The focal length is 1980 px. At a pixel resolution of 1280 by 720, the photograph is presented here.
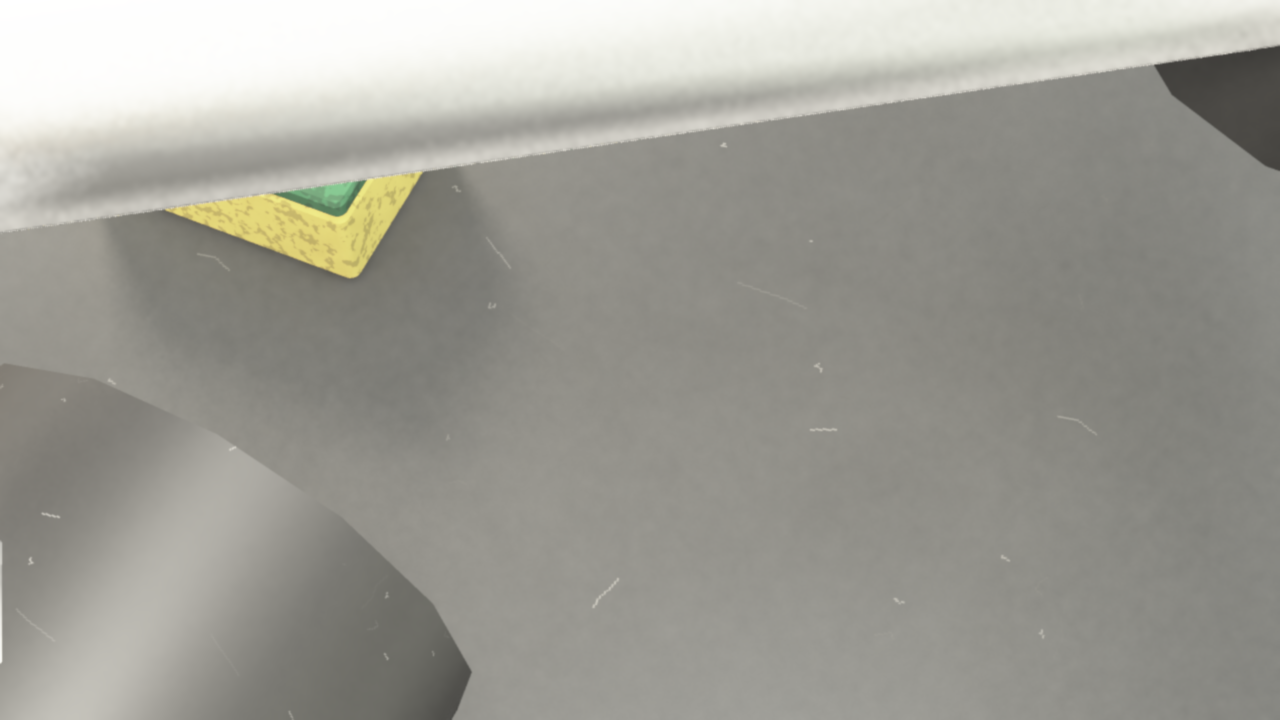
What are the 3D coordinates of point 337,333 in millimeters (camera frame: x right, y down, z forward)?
(-83, -7, 541)

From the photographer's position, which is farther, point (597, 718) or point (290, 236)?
point (290, 236)

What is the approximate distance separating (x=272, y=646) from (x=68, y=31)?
0.287 ft

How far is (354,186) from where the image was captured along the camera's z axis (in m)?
0.52

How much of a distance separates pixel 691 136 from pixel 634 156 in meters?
0.02

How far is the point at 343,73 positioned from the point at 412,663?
9.0 centimetres

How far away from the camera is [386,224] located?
555 millimetres

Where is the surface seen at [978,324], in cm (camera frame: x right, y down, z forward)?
(9.3, -1.0, 54.2)

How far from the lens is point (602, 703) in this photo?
19.04 inches

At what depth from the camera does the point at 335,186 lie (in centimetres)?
52.3

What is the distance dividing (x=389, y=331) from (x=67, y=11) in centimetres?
31.9

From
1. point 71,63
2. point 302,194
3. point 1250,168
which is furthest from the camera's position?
point 1250,168

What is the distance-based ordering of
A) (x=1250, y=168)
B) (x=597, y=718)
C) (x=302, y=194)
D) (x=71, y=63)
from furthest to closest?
(x=1250, y=168) > (x=302, y=194) > (x=597, y=718) > (x=71, y=63)

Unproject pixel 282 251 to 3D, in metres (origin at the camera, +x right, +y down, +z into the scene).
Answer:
(-0.100, -0.030, 0.551)

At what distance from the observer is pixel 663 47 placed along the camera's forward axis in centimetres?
25.2

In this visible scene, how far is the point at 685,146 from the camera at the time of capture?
0.57 meters

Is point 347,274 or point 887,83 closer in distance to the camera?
point 887,83

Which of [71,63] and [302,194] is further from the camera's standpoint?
[302,194]

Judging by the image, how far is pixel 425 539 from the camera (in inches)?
19.97

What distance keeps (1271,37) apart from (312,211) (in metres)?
0.30

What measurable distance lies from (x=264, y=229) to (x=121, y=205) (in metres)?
0.30

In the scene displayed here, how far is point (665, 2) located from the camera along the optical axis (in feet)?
0.81

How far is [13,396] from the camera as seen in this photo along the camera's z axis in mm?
281
